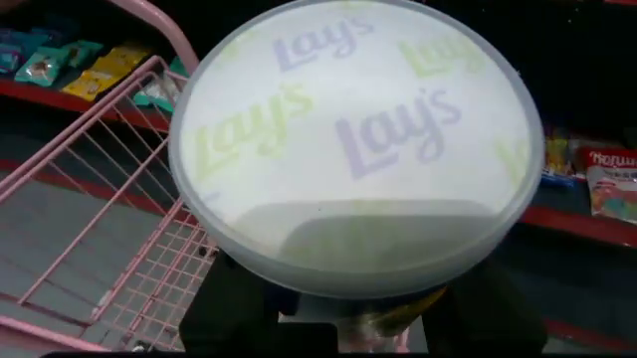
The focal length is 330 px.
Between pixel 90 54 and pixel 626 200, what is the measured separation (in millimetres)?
1361

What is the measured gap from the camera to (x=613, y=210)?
0.621m

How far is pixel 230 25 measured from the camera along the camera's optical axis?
83.9 centimetres

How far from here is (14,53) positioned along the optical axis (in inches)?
35.42

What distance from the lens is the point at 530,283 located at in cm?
93.7

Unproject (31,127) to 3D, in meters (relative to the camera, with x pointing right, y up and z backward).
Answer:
(-1.208, 0.235, -1.313)

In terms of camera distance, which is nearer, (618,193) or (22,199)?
(618,193)

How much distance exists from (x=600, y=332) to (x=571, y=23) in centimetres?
81.8

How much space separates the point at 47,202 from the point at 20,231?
0.133m

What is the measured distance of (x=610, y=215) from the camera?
0.621m

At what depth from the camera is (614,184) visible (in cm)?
62.9

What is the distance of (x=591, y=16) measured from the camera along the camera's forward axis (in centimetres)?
62.2

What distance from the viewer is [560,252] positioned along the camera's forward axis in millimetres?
972

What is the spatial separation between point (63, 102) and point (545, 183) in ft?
3.842

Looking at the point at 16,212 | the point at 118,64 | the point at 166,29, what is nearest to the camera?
the point at 166,29

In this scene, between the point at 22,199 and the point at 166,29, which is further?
the point at 22,199

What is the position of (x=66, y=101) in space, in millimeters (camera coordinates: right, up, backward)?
(-667, 216, -825)

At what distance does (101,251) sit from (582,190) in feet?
4.615

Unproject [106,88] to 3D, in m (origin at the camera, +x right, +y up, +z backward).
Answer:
(-0.562, 0.252, -0.826)

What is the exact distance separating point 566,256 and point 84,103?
56.48 inches

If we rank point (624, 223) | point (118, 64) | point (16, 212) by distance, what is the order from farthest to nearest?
point (16, 212) > point (118, 64) > point (624, 223)

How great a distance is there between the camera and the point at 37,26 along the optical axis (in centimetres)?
99.3

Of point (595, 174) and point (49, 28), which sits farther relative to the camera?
point (49, 28)
